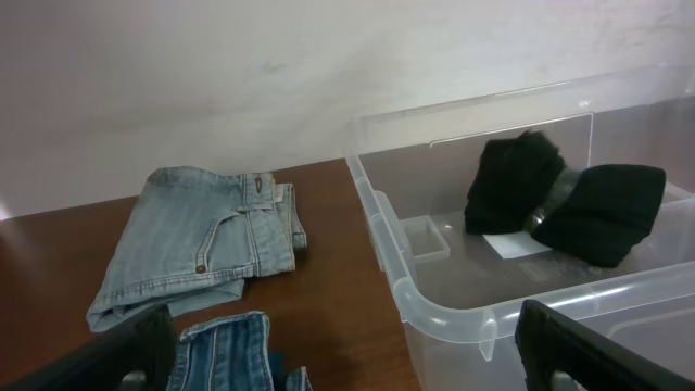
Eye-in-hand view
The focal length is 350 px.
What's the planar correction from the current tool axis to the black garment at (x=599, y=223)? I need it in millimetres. Right 222 mm, down 85 mm.
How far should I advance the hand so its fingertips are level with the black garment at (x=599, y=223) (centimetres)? About 19.7 cm.
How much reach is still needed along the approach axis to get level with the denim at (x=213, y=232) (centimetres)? About 26.5 cm.
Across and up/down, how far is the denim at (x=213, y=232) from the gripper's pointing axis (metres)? Left 0.151 m, down 0.138 m.
